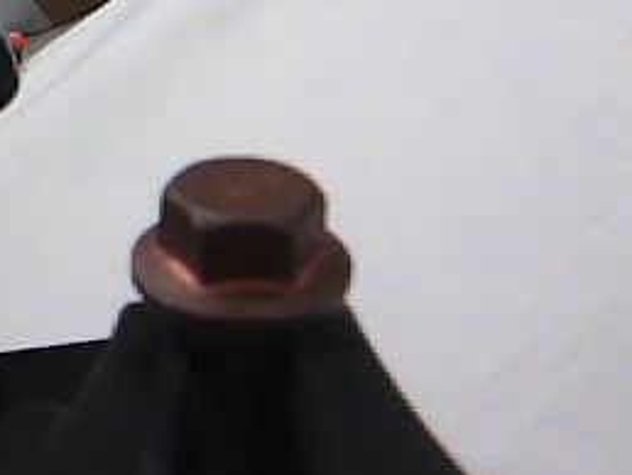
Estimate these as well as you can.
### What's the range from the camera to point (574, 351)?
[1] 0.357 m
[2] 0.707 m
[1]

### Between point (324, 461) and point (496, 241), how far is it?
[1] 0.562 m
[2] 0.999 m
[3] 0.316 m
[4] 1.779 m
[3]

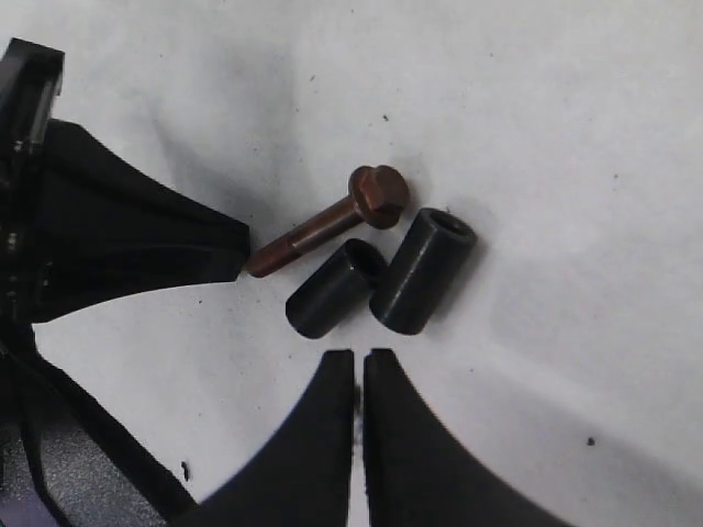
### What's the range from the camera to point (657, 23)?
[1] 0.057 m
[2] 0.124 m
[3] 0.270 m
[2]

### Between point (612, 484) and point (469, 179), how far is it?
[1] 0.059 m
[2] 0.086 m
[2]

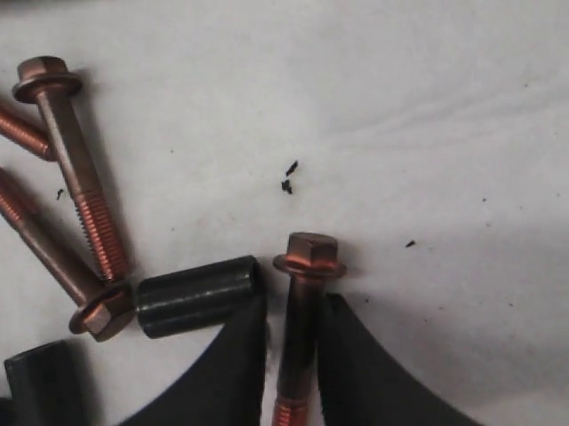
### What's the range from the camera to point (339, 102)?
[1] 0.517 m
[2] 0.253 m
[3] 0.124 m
[3]

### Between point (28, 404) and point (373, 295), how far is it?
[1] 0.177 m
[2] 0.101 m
[2]

